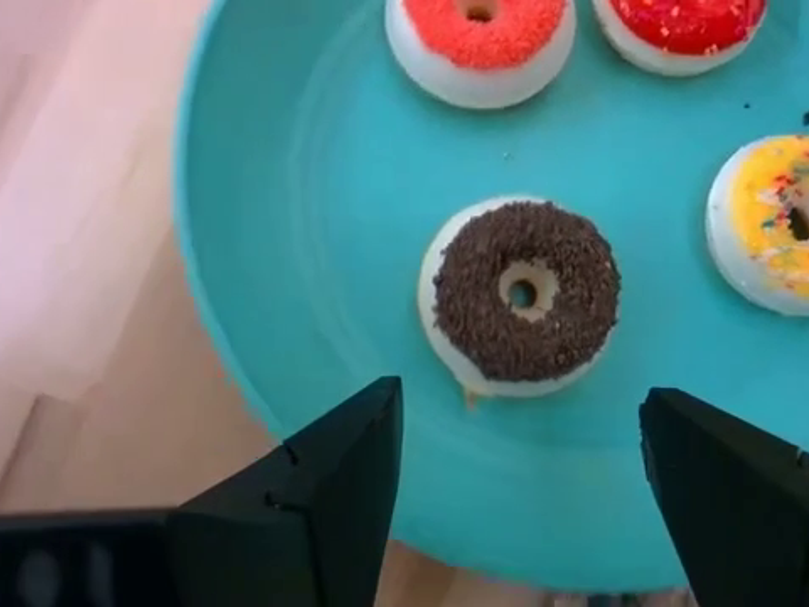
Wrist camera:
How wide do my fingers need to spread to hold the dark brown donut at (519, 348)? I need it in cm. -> A grasp on the dark brown donut at (519, 348) requires a jaw opening of about 4.3cm.
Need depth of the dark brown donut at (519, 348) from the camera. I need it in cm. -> Seen from the camera, the dark brown donut at (519, 348) lies at a depth of 12.6cm.
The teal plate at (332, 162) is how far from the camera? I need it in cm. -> The teal plate at (332, 162) sits 14.4cm from the camera.
